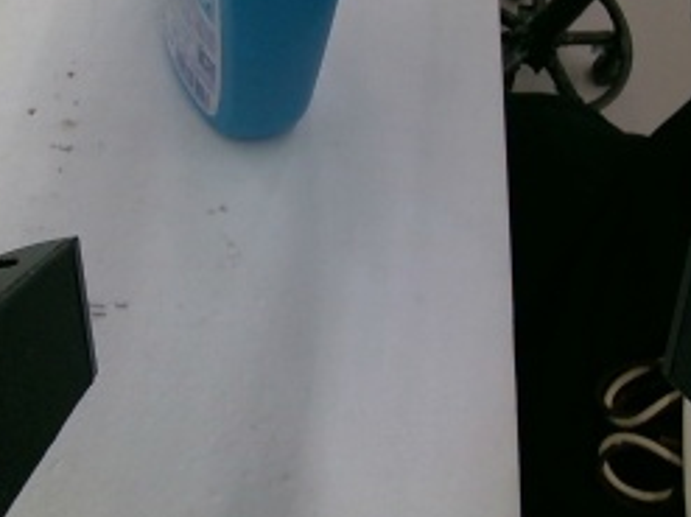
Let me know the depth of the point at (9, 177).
225 mm.
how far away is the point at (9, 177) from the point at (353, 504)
178 mm.
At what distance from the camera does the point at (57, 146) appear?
232 mm.
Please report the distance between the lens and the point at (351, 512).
221 mm.
